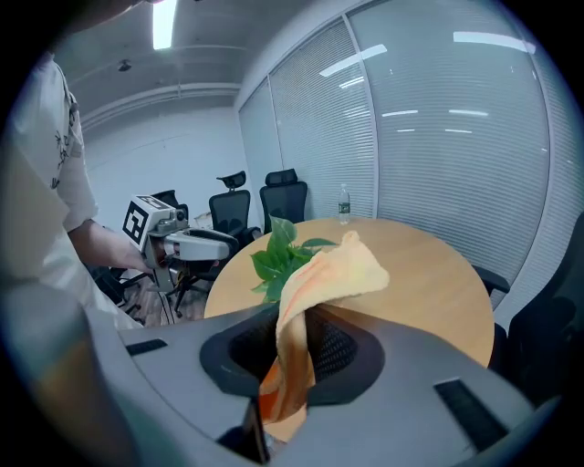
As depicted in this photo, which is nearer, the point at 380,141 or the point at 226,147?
the point at 380,141

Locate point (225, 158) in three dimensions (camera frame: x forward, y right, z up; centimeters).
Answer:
(219.7, -124.8, 137.4)

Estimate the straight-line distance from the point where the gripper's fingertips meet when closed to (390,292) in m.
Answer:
0.360

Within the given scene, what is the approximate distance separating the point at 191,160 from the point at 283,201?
196.4 centimetres

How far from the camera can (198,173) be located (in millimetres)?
2031

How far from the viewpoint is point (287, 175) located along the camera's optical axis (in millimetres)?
1398

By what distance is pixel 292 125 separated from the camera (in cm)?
122.0

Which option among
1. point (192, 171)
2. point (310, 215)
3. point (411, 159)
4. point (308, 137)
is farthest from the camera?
point (192, 171)

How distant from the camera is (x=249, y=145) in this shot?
2047 millimetres

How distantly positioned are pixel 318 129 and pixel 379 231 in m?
1.004

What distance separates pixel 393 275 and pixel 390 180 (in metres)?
0.701

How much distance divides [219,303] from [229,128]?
2932mm

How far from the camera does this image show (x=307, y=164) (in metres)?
1.283

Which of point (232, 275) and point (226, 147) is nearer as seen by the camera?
point (232, 275)

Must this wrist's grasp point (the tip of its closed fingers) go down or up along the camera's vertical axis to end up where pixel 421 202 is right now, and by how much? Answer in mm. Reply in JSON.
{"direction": "up", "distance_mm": 245}

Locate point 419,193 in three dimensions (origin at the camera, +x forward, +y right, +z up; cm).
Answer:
(65.2, 75.9, 24.0)

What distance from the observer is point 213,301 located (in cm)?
36.7

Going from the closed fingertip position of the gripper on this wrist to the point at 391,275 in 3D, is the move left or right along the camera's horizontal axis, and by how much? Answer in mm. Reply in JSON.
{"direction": "right", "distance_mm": 308}

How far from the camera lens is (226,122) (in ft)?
6.610

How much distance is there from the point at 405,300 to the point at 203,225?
2.752 m

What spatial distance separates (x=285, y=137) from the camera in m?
1.364

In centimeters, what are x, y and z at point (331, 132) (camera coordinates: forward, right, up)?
(95.4, 30.3, 81.5)

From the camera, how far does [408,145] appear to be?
59.7cm

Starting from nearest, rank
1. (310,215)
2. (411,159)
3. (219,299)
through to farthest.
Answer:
(219,299) < (411,159) < (310,215)

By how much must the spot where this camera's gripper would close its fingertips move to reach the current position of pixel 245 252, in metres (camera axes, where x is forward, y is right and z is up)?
(0.532, -0.229, -0.038)

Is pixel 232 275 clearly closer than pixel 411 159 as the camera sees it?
Yes

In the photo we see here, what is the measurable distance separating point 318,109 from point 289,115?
1.288ft
